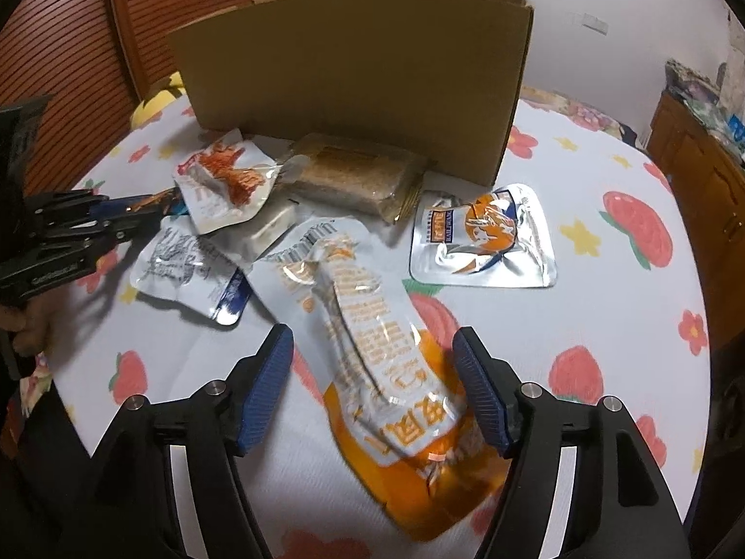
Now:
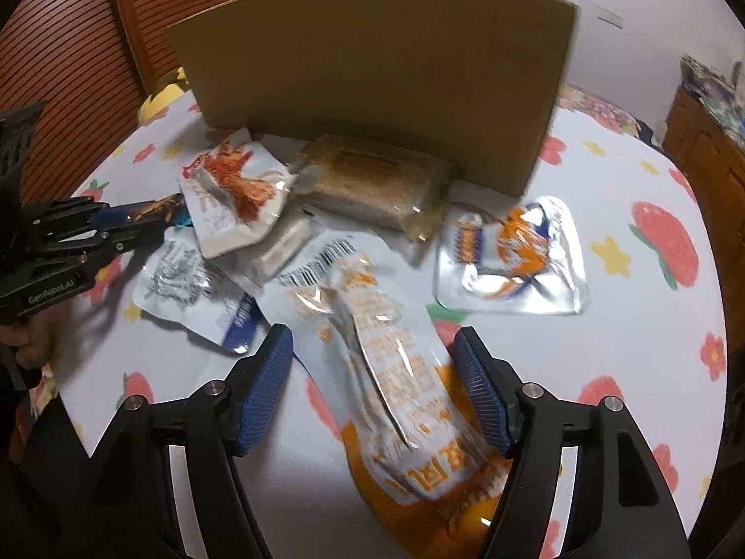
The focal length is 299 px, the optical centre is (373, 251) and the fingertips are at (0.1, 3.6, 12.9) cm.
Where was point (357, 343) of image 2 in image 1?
[337, 307]
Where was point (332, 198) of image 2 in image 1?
[316, 187]
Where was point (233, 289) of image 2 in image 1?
[225, 267]
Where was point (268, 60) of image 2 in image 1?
[260, 65]
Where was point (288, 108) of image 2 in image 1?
[278, 109]
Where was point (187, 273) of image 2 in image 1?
[182, 254]
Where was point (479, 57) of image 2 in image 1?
[447, 59]
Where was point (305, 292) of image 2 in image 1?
[291, 266]
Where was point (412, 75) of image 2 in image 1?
[389, 78]
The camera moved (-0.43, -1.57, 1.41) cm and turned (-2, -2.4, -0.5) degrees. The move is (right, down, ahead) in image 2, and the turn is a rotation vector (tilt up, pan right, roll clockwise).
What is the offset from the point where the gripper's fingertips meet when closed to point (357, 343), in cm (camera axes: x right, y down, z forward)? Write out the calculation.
In image 1: (337, 307)
Lens distortion: small
Corrected for the turn = (337, 307) rotated by (2, 2.4, 0.5) degrees = (349, 296)
Disparity in y = 296 - 343 = -47 px
Pixels from centre = 296 - 251 = 45 px
Depth = (focal length · move down - pixels from centre · move ahead) / disparity = (299 · (-1.57) - 45 · 1.41) / (-47) = (-469.43 - 63.45) / (-47) = -532.88 / (-47) = 11.3 cm
Right of the camera = (x - centre x) · depth / focal length = (357 - 373) · 11.3 / 299 = -0.6 cm
Down from the camera = (y - centre y) · depth / focal length = (343 - 251) · 11.3 / 299 = 3.5 cm
Offset = (right, down, depth) - fingertips = (-0.6, 3.5, 11.3) - (0.1, 3.6, 12.9) = (-0.7, -0.1, -1.6) cm
Would the fingertips close on that exact spot? yes
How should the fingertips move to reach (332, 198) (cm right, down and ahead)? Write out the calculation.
In image 1: (316, 187)
Lens distortion: small
Corrected for the turn = (316, 187) rotated by (2, 2.4, 0.5) degrees = (329, 176)
Disparity in y = 176 - 198 = -22 px
Pixels from centre = 176 - 251 = -75 px
Depth = (focal length · move down - pixels from centre · move ahead) / disparity = (299 · (-1.57) - (-75) · 1.41) / (-22) = (-469.43 - (-105.75)) / (-22) = -363.68 / (-22) = 16.5 cm
Right of the camera = (x - centre x) · depth / focal length = (332 - 373) · 16.5 / 299 = -2.3 cm
Down from the camera = (y - centre y) · depth / focal length = (198 - 251) · 16.5 / 299 = -2.9 cm
Offset = (right, down, depth) - fingertips = (-2.3, -2.9, 16.5) - (0.1, 3.6, 12.9) = (-2.4, -6.5, 3.6) cm
Would the fingertips close on that exact spot? no
